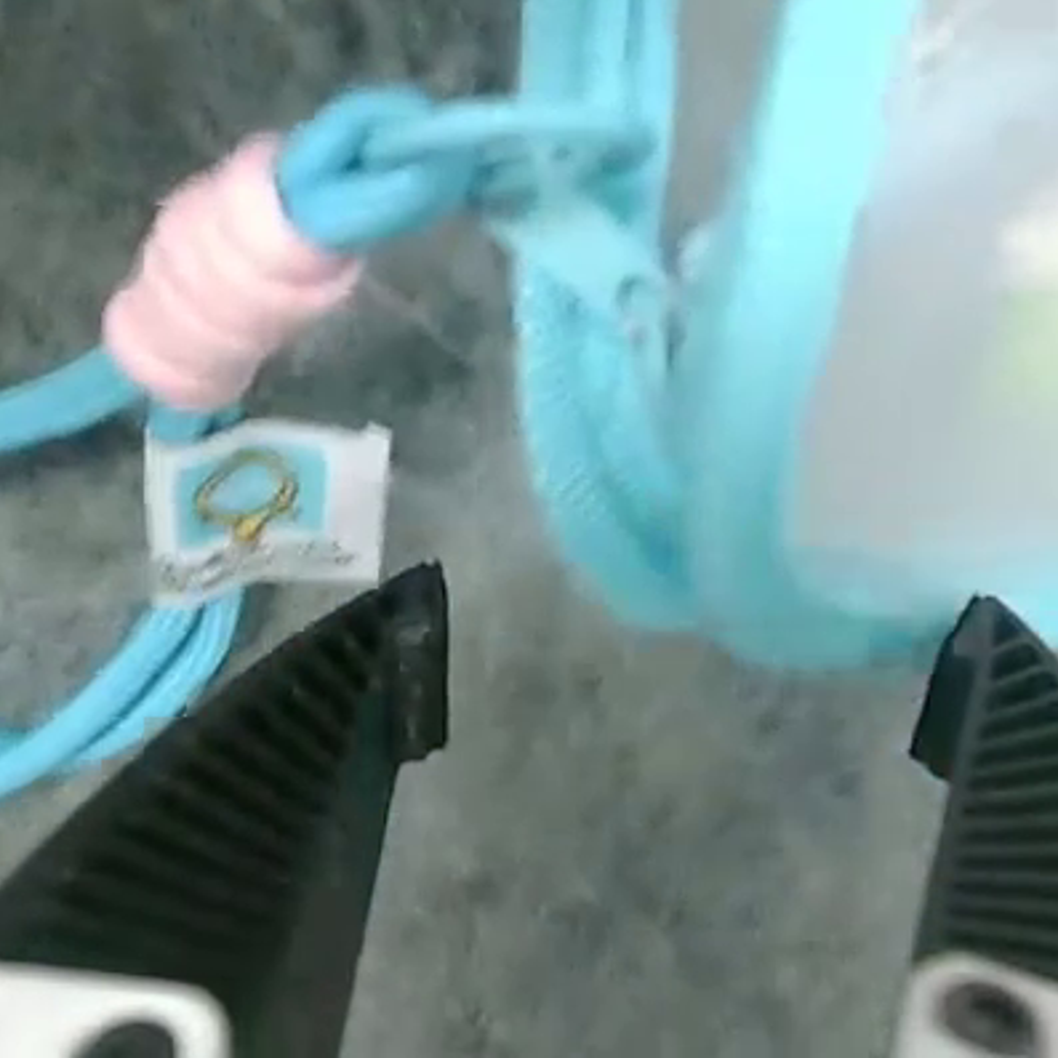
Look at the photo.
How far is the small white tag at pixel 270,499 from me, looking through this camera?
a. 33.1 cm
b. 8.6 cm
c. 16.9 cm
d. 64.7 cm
c. 16.9 cm
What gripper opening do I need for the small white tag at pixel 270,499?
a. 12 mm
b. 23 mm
b. 23 mm
